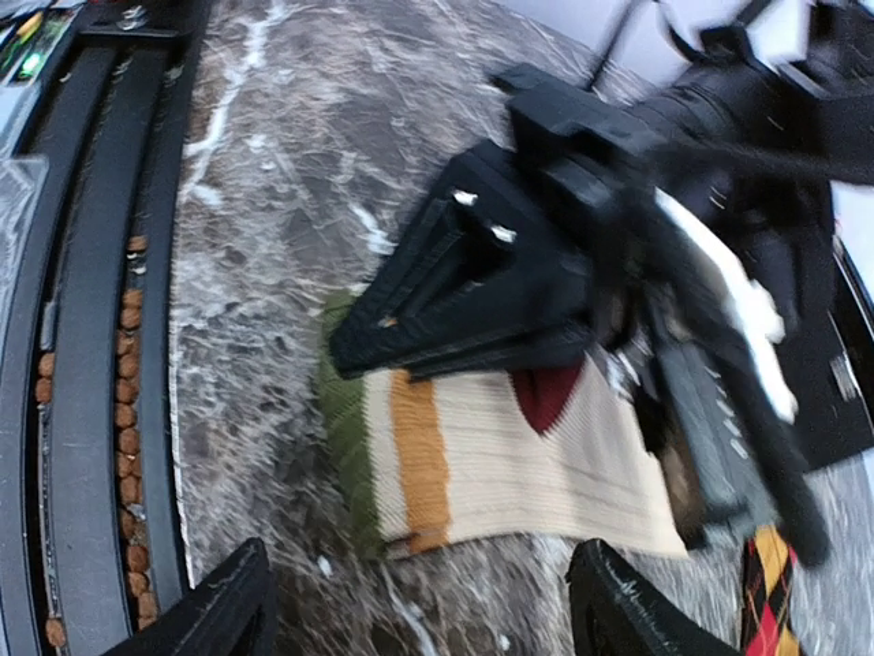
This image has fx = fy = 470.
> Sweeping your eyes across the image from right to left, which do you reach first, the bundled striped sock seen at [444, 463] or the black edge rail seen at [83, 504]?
The bundled striped sock.
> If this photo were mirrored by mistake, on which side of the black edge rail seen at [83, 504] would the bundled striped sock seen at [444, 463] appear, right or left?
Left.
